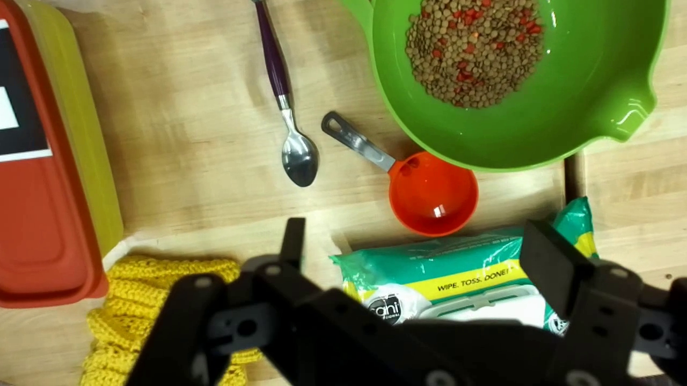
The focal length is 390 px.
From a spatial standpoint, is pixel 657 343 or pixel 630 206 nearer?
pixel 657 343

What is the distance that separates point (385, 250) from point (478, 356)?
11.14 inches

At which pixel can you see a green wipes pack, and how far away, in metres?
(461, 273), 0.350 metres

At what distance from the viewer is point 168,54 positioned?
0.34 meters

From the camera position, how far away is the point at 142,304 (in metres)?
0.39

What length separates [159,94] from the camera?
347 millimetres

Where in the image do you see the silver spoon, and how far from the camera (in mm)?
(300, 156), 360 mm

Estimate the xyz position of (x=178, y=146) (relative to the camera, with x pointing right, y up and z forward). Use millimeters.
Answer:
(-151, 42, 360)

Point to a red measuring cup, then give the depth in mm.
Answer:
(432, 195), 366 mm

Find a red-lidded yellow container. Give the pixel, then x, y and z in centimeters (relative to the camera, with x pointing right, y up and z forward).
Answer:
(88, 139), at (-21.0, 4.4, 32.4)

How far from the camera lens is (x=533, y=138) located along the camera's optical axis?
30.6 cm

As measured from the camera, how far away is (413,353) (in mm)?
75

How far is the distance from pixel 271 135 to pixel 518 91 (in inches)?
8.52

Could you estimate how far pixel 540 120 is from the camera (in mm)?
316

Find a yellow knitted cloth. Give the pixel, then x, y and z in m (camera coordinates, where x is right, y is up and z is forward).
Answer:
[160, 273], at (-0.179, -0.078, 0.385)

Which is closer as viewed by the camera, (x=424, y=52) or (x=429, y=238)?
(x=424, y=52)

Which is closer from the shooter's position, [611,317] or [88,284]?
[611,317]

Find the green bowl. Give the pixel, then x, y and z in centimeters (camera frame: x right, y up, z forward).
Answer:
[585,90], at (18.0, 7.7, 29.5)

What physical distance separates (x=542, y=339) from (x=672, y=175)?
14.72 inches

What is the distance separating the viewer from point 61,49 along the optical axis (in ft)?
1.00

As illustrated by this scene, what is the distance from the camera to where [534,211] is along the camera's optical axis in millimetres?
374

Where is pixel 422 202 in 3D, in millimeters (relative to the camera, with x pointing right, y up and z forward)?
(73, -9, 368)

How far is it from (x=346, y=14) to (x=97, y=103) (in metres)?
0.23
